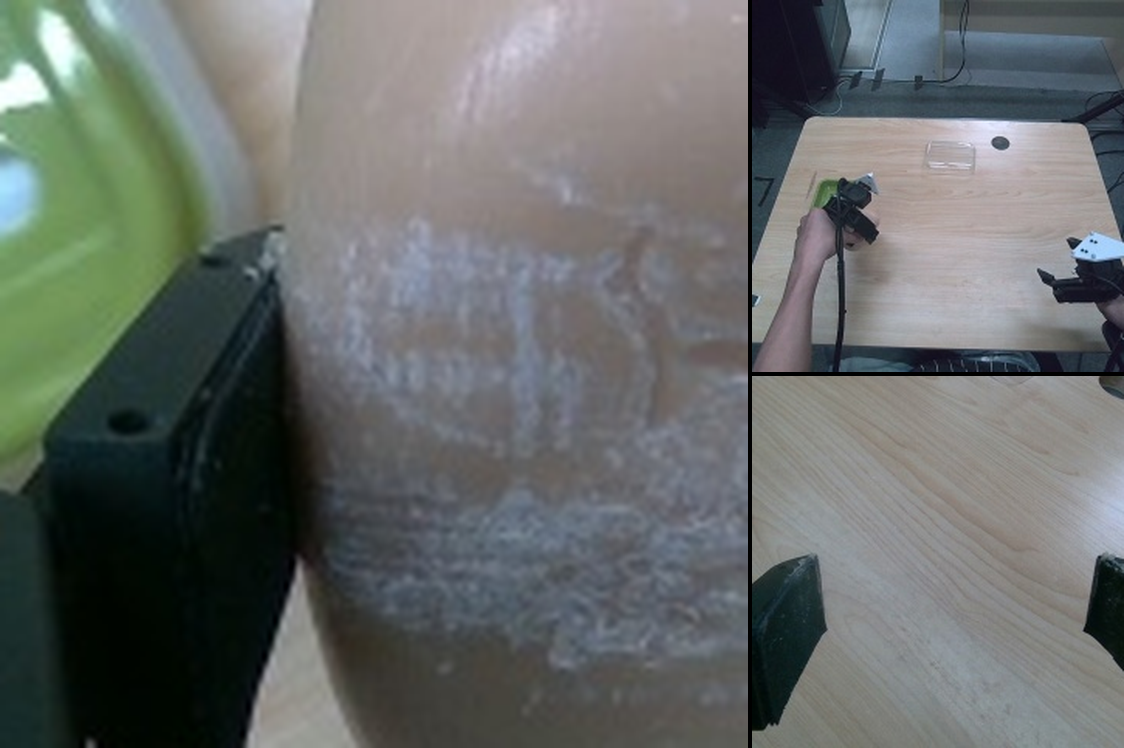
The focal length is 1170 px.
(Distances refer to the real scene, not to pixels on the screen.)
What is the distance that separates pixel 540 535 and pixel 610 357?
0.044ft

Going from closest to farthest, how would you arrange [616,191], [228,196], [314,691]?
[616,191]
[228,196]
[314,691]

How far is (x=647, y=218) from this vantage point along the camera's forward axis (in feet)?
0.221

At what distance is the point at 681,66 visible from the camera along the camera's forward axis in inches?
2.56

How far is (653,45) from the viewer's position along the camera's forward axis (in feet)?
0.213

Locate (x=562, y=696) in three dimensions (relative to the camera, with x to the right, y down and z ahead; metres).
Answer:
(0.013, 0.022, 0.080)

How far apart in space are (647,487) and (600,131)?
0.075ft

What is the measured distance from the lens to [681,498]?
0.073 m

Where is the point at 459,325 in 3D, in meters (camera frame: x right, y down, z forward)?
(0.006, -0.003, 0.073)

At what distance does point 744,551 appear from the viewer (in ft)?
0.244

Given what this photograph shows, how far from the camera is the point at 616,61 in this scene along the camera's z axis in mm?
66

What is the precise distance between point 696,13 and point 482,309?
0.022m

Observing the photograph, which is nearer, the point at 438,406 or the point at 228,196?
the point at 438,406

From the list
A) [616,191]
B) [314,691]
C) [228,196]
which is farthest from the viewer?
[314,691]

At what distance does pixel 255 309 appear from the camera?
0.280 feet

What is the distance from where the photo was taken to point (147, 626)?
0.074m

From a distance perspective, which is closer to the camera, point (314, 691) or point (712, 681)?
point (712, 681)

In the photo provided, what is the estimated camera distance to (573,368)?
0.235 feet

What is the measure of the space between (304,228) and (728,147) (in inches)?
1.13

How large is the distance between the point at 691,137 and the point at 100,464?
0.039 m

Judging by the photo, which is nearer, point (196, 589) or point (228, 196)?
point (196, 589)

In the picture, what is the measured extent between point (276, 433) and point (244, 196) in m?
0.070

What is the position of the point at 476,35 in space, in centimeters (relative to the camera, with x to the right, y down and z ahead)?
(0.6, -2.0, 6.8)
